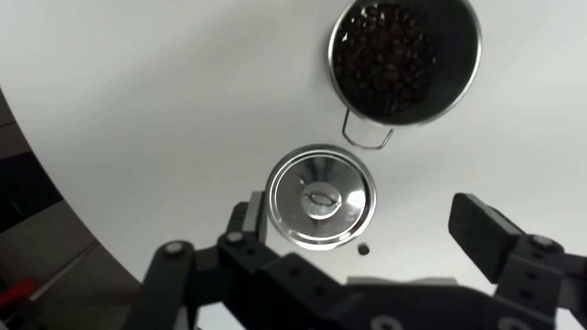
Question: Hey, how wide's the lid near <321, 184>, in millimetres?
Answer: Approximately 103mm

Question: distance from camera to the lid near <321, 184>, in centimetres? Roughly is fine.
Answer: Approximately 31cm

